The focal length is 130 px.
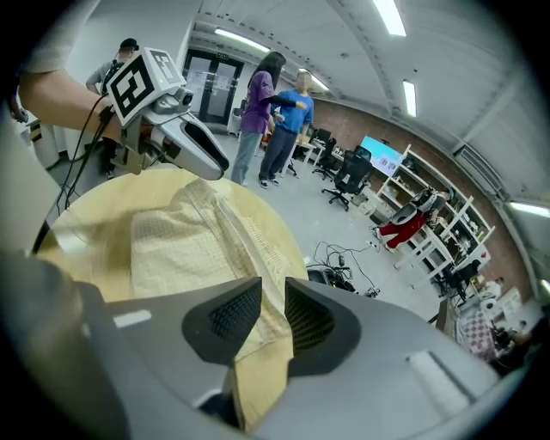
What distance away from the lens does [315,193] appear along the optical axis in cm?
249.0

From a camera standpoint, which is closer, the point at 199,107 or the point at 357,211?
the point at 357,211

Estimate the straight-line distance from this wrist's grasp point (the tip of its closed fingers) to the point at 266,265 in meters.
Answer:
0.095

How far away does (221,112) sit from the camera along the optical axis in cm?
357.9

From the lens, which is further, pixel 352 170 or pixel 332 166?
pixel 332 166

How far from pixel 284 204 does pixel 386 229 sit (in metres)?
1.940

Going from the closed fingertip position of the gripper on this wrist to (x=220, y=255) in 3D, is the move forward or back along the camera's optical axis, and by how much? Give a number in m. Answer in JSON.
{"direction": "forward", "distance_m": 0.091}

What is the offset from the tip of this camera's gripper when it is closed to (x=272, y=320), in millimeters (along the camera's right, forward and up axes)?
(4, 46, -96)

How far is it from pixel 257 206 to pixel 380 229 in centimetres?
262.8

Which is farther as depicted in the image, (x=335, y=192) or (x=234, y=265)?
(x=335, y=192)

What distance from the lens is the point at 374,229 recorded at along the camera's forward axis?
213.7cm

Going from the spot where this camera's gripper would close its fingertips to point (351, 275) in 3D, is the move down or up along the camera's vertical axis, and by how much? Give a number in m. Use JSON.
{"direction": "down", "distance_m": 0.535}

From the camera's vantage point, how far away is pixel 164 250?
16.7 cm

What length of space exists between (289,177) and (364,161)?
145.9 cm

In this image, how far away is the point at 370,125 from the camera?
3128 millimetres

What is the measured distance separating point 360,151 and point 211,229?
233.6 centimetres

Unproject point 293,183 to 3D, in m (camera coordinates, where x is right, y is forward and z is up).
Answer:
(0.363, 2.505, 0.597)

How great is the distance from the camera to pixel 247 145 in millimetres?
1287

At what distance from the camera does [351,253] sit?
4.823ft

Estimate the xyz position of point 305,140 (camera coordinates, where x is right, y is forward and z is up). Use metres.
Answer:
(0.575, 2.231, 1.382)

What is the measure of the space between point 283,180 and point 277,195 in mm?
665

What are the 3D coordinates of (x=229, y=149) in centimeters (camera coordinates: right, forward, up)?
(-108.9, 287.2, 154.4)

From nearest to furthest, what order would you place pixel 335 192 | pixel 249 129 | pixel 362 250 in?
pixel 249 129 < pixel 362 250 < pixel 335 192

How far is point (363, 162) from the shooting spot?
1.758m

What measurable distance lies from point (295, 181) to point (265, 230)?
8.030ft

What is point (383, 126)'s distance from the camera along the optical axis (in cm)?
283.4

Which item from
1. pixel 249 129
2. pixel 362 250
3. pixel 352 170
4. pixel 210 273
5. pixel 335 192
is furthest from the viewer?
pixel 335 192
